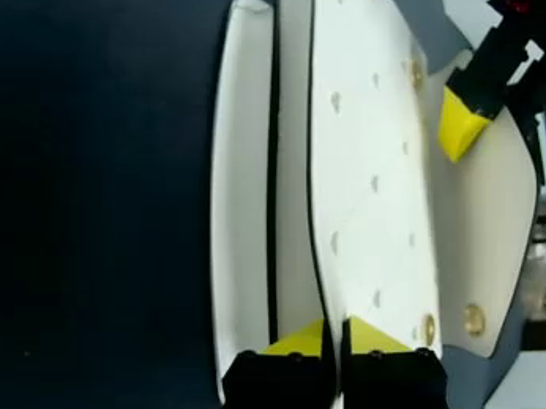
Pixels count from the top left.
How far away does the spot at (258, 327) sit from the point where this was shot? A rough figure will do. Approx. 13 cm.
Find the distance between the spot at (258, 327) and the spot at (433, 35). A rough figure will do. Approx. 37 cm.
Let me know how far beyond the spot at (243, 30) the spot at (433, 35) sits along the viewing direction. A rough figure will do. Approx. 18 cm.
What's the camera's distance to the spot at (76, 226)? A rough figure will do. Approx. 10 cm.
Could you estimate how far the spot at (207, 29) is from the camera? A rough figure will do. Approx. 14 cm.
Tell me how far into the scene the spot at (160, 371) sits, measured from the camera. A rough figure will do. Approx. 12 cm.
